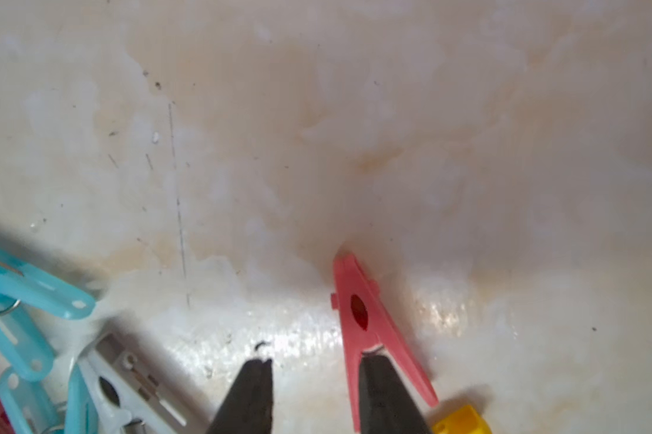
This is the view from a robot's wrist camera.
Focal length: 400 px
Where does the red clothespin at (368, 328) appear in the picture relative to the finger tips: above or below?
Above.
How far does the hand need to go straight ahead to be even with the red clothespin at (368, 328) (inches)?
1.3 inches.
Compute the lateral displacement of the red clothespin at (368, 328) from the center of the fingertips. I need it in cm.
Right by 1.5 centimetres.
